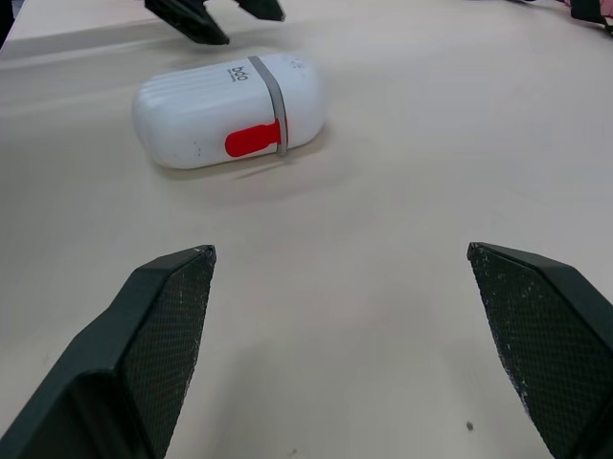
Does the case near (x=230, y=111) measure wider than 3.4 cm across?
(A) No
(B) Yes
B
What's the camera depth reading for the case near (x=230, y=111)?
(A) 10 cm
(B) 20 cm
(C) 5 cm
B
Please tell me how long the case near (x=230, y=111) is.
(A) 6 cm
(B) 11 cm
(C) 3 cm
B
